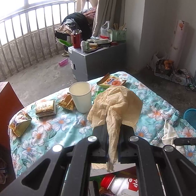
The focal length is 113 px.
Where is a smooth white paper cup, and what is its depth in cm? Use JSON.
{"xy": [80, 97], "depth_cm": 30.8}
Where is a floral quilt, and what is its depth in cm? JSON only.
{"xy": [54, 127], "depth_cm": 30.2}
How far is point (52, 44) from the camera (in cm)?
179.1
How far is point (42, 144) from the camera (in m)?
0.26
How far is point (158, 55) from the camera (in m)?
1.61
